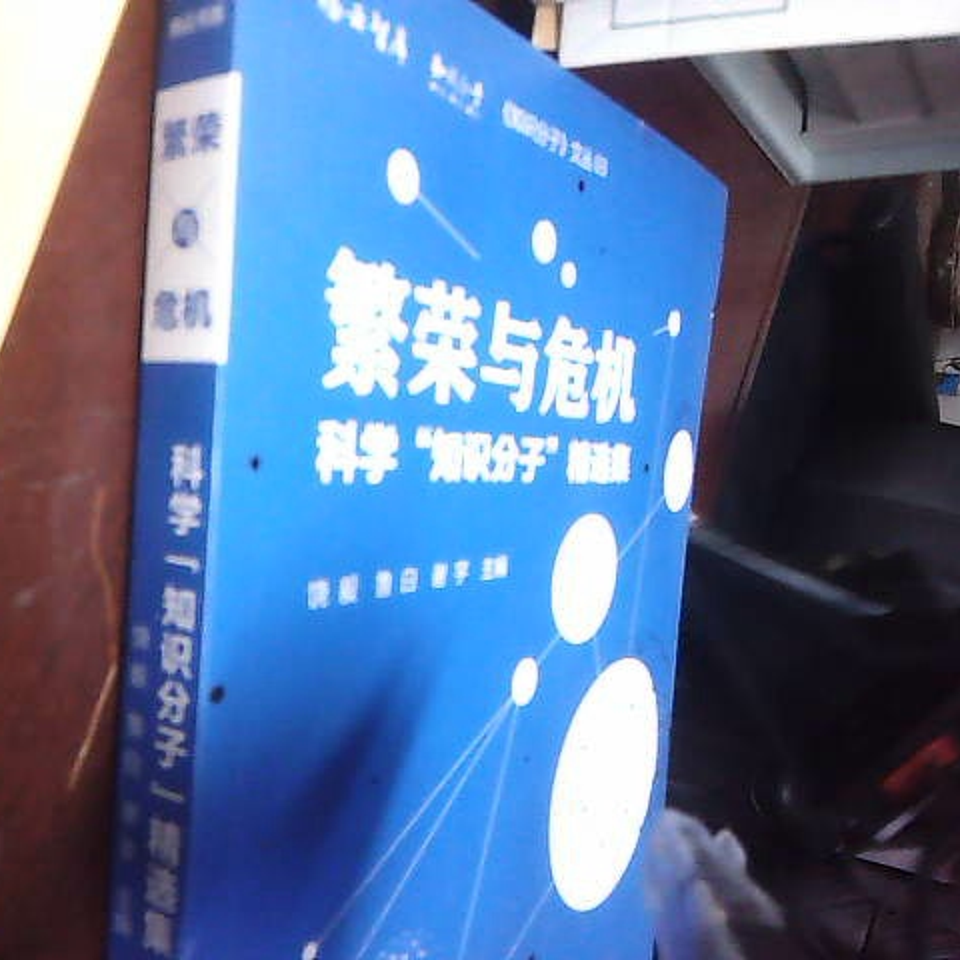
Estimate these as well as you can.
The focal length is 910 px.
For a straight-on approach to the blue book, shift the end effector 1.3cm to the right and 3.7cm up.
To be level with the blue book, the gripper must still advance 7.2cm.
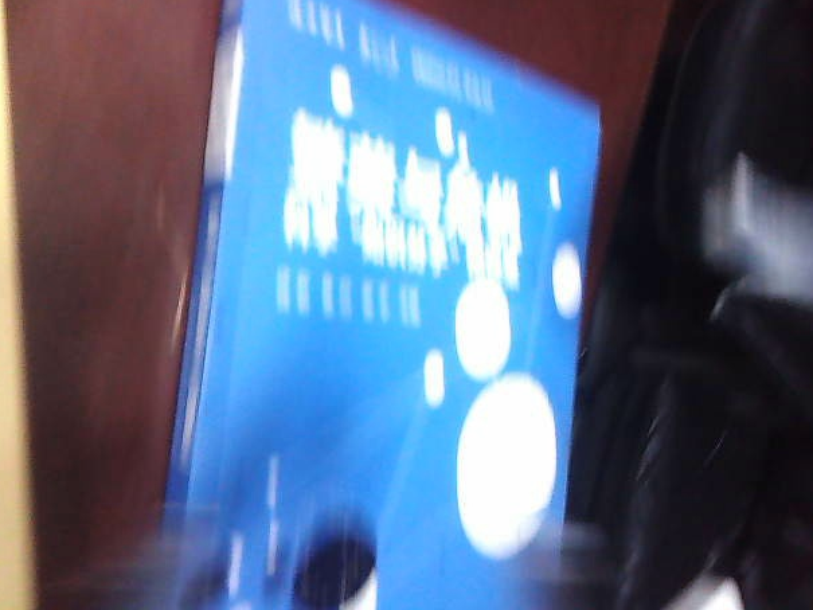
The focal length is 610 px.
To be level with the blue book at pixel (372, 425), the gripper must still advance 8.7cm.
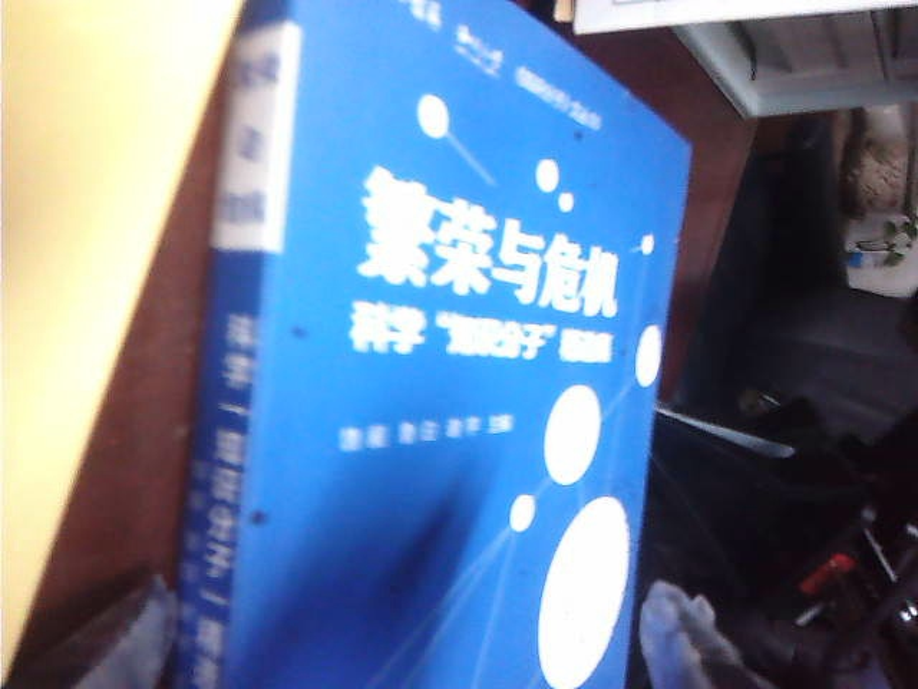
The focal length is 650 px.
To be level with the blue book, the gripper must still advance 6.1cm.
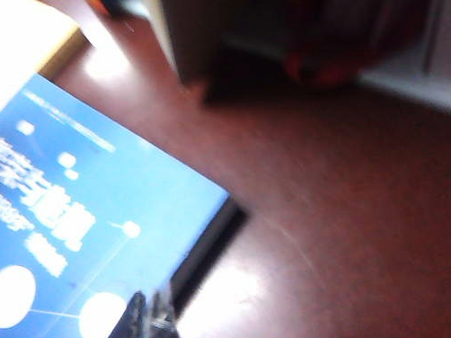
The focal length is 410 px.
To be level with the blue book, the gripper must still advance 9.6cm.
